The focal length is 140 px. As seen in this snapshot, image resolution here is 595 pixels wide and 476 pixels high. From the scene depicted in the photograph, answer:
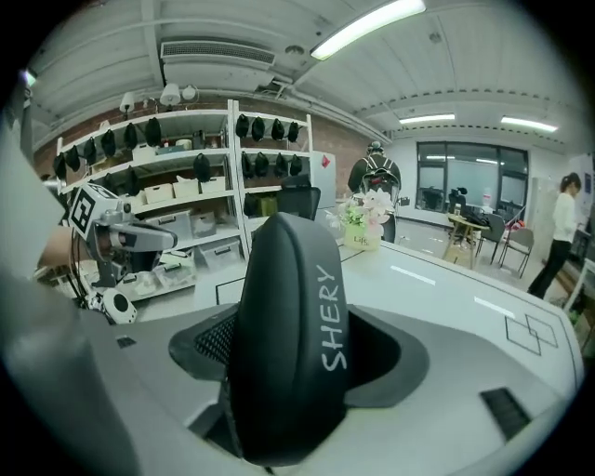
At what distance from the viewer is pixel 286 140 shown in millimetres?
2094

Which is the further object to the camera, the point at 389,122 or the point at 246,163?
the point at 389,122

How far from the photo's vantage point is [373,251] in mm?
411

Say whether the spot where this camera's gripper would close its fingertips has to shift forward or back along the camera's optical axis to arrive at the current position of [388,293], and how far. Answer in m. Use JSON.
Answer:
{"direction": "forward", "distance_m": 0.132}

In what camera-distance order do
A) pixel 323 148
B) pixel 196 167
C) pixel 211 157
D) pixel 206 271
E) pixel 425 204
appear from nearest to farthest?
pixel 196 167, pixel 211 157, pixel 206 271, pixel 323 148, pixel 425 204

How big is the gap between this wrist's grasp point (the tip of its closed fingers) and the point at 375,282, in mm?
251

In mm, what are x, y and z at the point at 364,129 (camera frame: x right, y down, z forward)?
(1681, -2614, 2790)

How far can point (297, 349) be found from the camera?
61 millimetres

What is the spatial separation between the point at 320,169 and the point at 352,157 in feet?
6.205

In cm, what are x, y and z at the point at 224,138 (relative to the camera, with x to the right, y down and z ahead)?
(-98.5, -131.1, 156.6)

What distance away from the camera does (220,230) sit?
1.494m

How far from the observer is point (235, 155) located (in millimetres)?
1250

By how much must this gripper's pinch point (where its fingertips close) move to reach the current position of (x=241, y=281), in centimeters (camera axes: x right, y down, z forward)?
(-12.2, 5.4, 19.8)

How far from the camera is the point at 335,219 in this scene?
46.4cm

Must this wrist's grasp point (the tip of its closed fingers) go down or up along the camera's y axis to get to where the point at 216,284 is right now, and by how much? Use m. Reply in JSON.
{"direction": "down", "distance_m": 0.062}

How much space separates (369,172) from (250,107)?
82.64 inches

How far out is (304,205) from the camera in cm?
146.1

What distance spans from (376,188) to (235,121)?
155.2 cm

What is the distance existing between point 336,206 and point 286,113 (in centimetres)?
192.6

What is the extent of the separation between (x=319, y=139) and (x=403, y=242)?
8.739 ft

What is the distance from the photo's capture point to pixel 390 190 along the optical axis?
45.35 inches

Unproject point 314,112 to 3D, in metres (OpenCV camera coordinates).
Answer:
(0.337, -2.338, 2.146)

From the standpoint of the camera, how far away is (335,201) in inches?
88.10

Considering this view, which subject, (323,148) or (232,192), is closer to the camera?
(232,192)

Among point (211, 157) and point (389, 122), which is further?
point (389, 122)

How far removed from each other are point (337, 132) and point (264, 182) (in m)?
2.192

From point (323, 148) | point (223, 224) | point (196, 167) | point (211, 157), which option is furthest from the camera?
point (323, 148)
